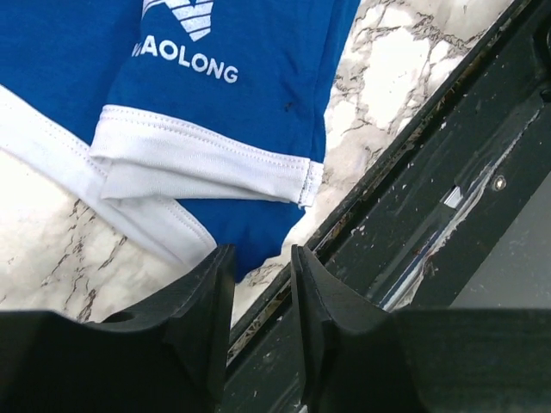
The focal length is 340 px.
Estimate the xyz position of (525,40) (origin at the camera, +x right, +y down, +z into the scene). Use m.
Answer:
(0.173, -0.119, 0.234)

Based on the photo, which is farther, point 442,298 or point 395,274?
point 442,298

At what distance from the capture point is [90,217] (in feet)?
0.469

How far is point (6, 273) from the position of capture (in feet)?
0.441

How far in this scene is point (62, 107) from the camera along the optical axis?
0.127 metres

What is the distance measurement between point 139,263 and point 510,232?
0.942ft

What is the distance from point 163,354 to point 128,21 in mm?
123

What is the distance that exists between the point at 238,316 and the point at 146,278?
0.183 feet

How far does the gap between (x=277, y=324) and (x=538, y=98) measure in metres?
0.255

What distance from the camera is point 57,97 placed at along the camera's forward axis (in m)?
0.126

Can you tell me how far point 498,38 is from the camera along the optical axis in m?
0.223

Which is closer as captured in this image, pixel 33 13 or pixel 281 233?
pixel 33 13

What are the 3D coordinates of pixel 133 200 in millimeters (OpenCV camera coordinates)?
(-62, -4, 143)

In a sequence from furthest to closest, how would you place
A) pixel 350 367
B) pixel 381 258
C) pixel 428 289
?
pixel 428 289, pixel 381 258, pixel 350 367

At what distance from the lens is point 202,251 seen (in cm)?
16.1

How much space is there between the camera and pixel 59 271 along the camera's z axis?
14.3cm

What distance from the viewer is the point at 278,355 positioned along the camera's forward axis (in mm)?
208

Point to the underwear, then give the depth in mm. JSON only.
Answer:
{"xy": [233, 95], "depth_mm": 140}
